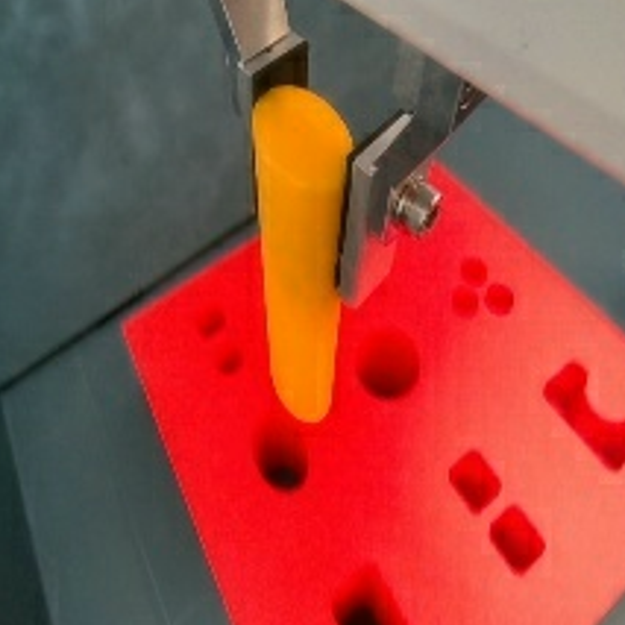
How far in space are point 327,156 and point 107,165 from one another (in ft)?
0.89

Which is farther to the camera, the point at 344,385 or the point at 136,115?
the point at 136,115

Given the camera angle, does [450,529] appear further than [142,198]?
No

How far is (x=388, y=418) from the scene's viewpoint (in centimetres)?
23.7

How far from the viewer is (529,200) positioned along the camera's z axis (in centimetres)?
38.6

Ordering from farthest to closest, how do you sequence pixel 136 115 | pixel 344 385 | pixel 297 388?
pixel 136 115, pixel 344 385, pixel 297 388

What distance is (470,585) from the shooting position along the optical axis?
0.20 meters

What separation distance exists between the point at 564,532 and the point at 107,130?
1.115ft

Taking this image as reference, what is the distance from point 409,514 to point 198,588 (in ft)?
0.40

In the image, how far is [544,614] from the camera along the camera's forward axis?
19.1 cm

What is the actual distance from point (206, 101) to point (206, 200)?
0.194 feet

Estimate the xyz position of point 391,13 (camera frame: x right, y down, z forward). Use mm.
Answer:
(13, -36, 76)

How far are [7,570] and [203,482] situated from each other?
0.12 metres

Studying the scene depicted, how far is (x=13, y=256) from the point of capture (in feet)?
1.01

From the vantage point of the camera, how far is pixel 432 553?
0.20 m

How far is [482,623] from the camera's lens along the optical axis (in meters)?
0.19

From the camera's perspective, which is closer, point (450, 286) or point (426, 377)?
point (426, 377)

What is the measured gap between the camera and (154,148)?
347mm

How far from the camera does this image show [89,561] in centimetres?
25.4

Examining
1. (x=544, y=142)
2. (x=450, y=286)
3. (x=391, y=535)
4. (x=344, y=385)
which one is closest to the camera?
(x=391, y=535)

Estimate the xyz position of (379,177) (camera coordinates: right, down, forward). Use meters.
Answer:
(0.016, -0.024, 0.108)

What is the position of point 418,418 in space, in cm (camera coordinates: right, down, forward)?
(5.4, 4.0, 23.7)

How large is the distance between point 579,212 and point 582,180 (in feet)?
0.11
